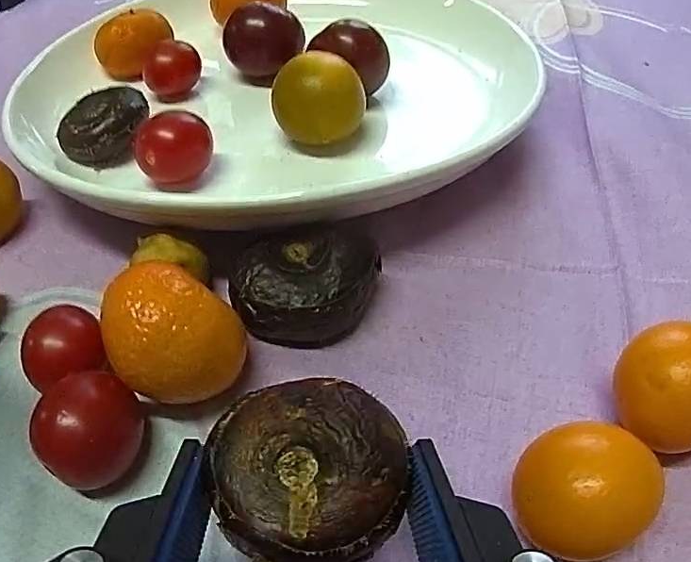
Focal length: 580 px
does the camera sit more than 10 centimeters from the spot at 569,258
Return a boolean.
True
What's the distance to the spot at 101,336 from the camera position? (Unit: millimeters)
152 millimeters.
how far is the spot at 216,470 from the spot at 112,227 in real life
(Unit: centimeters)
14.4 centimeters.
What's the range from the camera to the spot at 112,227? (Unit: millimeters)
219 millimeters.
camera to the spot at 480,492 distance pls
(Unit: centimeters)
14.5 centimeters.
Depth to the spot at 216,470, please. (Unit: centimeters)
10.6 centimeters.
